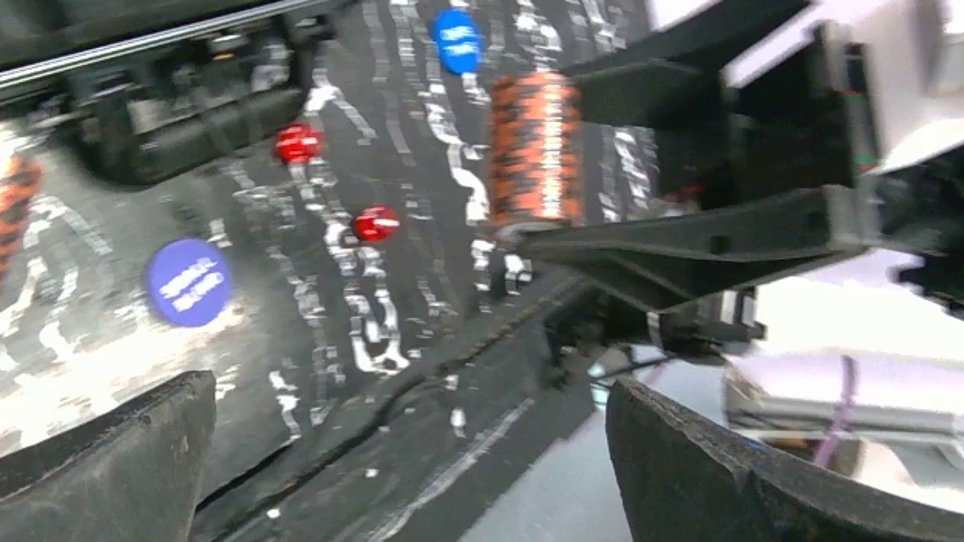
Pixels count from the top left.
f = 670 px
The gripper's remaining advance to be level with the blue disc located at [190, 286] is 15.3 centimeters.
With the gripper as reference, the blue disc located at [190, 286] sits to the left.
